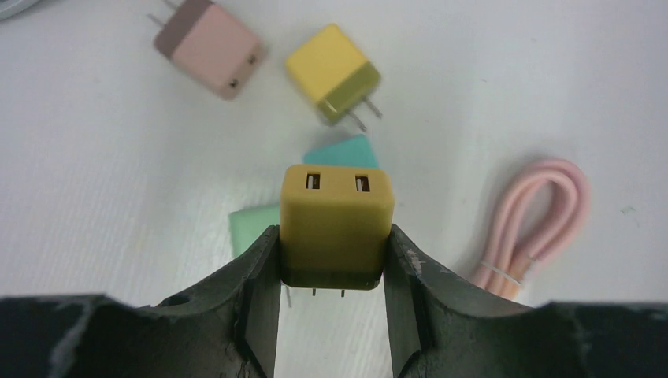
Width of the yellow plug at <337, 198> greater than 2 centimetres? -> yes
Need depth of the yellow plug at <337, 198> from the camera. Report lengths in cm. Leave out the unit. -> 11.2
